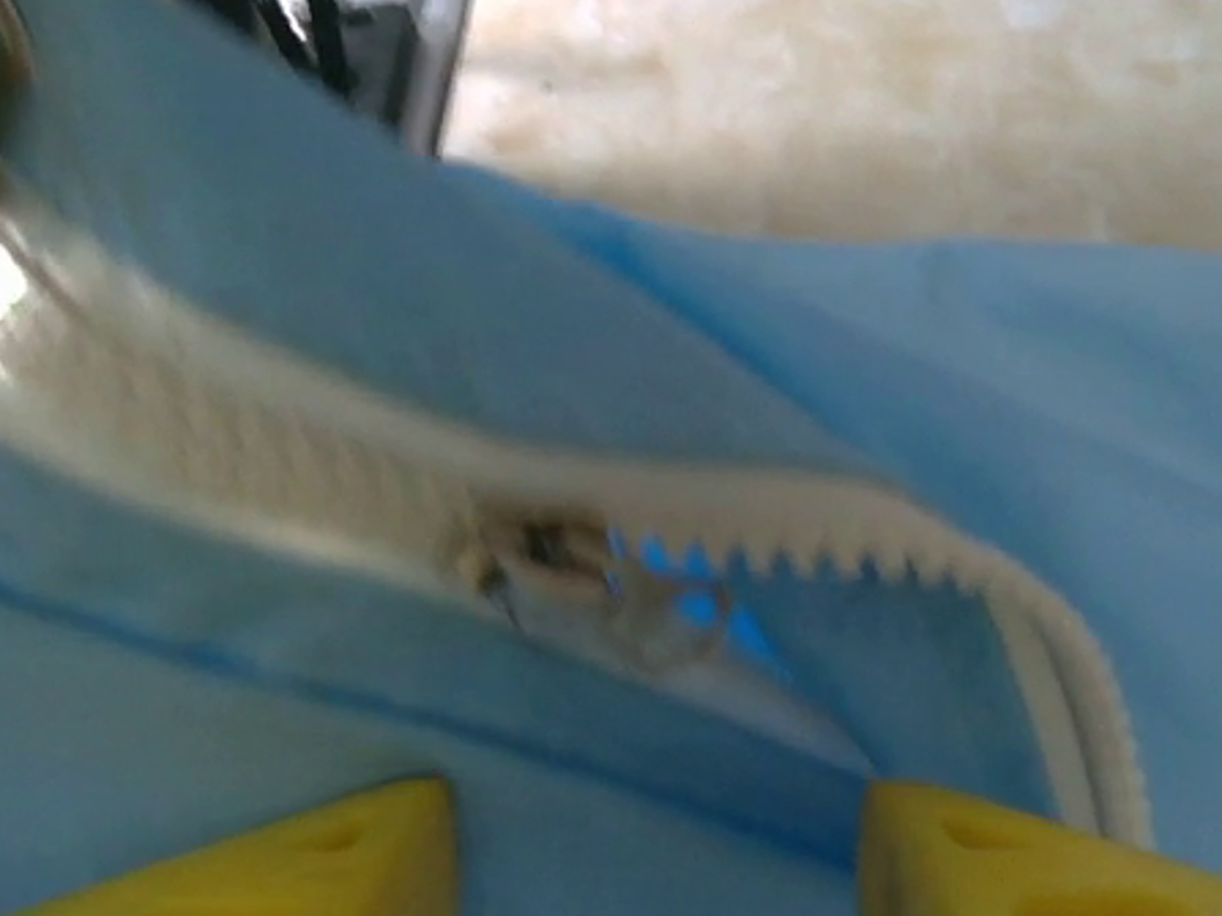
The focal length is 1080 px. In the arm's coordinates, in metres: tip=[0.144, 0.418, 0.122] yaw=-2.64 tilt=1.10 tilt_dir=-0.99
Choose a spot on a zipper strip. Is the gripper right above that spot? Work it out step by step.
Zipper strip: at (77, 362)
Spot straight below the gripper: (665, 851)
Offset right in the image ≈ -0.032 m
Offset up in the image ≈ 0.018 m
Image right, in the arm's axes = (cos(yaw), sin(yaw)) = (cos(-2.64), sin(-2.64)) = (-0.877, -0.481)
Image up, in the arm's axes = (-sin(yaw), cos(yaw)) = (0.481, -0.877)
Move = offset right × image right + offset up × image up = -0.032 × (-0.877, -0.481) + 0.018 × (0.481, -0.877) = (0.037, 0.000) m
Target = tip + move = (0.144, 0.418) + (0.037, 0.000) = (0.181, 0.418) m
Length of the move = √(0.037² + 0.000²) = 0.037 m
Lined up (within 0.02 m)? 0.037 ≥ 0.02, so no
